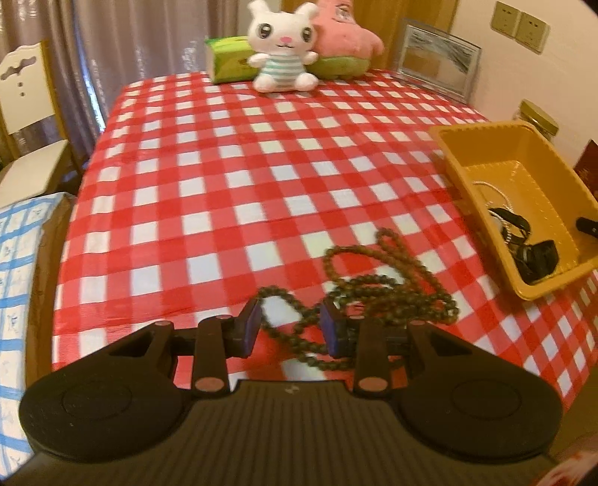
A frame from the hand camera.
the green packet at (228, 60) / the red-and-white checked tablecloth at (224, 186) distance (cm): 30.8
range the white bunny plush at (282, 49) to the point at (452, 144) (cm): 31.5
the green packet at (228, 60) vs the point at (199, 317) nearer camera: point at (199, 317)
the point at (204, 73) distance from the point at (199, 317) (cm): 52.4
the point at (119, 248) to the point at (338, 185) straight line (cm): 24.9
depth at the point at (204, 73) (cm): 50.6
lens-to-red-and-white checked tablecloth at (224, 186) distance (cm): 29.9
